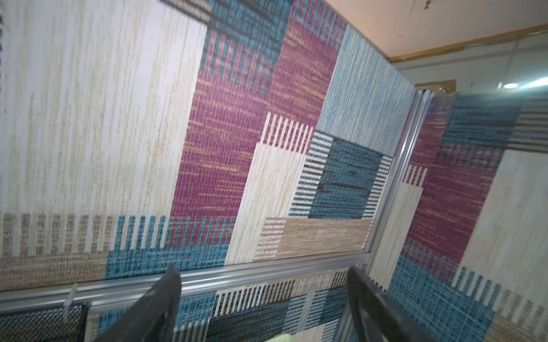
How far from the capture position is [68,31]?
229 mm

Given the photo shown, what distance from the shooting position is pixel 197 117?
319 mm

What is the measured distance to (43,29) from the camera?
21.9 centimetres

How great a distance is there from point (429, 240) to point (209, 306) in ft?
2.125

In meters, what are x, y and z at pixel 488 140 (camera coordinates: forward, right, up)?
(0.501, 0.589, 0.062)

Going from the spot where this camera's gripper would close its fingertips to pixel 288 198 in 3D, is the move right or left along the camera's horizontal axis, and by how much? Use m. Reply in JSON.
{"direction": "right", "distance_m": 0.063}

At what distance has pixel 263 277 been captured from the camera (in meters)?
0.457

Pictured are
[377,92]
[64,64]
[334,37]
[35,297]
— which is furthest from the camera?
[377,92]

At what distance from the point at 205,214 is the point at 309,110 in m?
0.300

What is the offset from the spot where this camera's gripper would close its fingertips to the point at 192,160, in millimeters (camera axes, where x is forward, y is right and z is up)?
(241, -122, 60)

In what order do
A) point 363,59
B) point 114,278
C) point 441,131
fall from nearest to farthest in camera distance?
point 114,278 → point 363,59 → point 441,131

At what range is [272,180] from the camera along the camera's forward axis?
0.430 m

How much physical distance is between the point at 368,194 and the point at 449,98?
358 mm

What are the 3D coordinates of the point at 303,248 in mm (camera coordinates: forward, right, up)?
(551, 116, -222)

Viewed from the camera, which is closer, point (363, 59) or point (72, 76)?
point (72, 76)

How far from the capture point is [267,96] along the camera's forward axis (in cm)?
36.6

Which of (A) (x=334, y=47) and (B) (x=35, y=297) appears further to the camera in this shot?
(A) (x=334, y=47)

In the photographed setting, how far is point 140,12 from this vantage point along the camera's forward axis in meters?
0.252

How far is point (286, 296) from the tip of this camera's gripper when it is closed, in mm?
579

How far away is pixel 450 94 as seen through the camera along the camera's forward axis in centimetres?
58.0

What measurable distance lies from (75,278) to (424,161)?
0.891 metres

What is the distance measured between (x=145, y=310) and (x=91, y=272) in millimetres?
358

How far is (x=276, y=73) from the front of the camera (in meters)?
0.362

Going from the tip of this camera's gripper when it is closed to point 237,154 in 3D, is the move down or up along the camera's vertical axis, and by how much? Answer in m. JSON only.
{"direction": "up", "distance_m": 0.072}

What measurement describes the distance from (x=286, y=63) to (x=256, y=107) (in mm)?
98

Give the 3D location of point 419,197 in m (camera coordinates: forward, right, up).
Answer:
(0.612, 0.501, -0.094)

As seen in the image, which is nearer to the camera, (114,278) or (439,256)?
(114,278)
